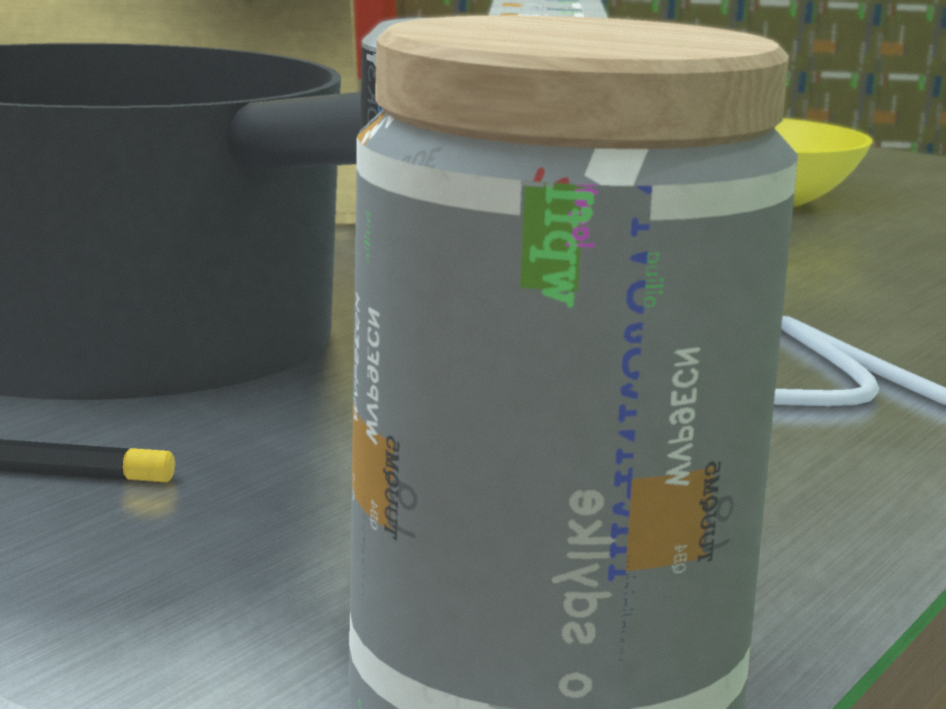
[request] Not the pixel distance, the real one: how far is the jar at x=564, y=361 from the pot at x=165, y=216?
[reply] My estimate is 0.265m.
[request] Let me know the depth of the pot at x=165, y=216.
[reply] 0.510m or so.
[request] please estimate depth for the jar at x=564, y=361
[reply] Roughly 0.275m from the viewpoint.
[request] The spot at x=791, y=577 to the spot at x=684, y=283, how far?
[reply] Looks like 0.160m.
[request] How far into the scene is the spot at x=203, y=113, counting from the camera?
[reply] The camera is 0.506m from the spot at x=203, y=113.
